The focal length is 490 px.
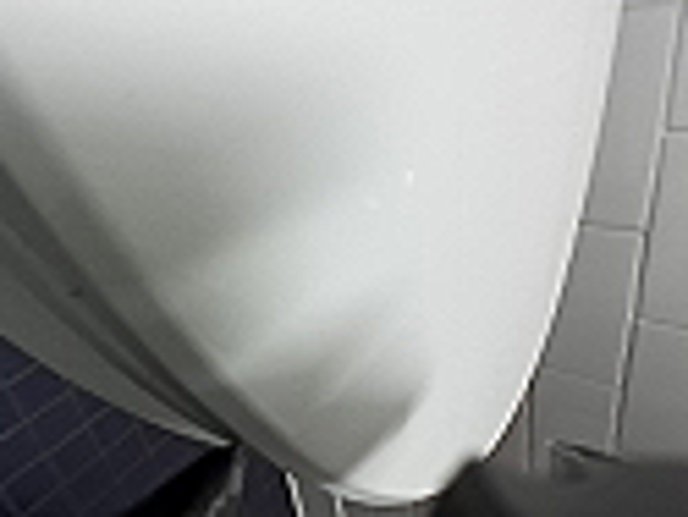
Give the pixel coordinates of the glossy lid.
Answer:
[305, 206]

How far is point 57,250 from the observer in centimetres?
7.4

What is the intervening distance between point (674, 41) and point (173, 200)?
380 mm

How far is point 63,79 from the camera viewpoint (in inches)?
2.56

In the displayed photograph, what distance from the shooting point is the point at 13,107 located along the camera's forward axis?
6.1cm

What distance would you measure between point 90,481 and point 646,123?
67.8 centimetres

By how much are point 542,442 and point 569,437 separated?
0.113ft

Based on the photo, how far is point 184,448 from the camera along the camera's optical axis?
69.0 centimetres

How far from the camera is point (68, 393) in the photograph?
1.767 feet

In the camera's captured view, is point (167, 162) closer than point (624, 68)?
Yes

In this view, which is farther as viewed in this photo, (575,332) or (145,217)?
(575,332)

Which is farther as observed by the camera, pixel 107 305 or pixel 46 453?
pixel 46 453

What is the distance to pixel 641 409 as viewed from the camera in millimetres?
466

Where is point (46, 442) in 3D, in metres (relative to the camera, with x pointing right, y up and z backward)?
(-0.336, -0.209, -0.525)

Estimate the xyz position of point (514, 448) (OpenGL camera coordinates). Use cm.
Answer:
(19.5, -21.9, -57.3)

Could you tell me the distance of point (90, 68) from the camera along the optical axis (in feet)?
0.224

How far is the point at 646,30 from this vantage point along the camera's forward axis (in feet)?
1.135

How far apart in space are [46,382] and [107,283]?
543 mm
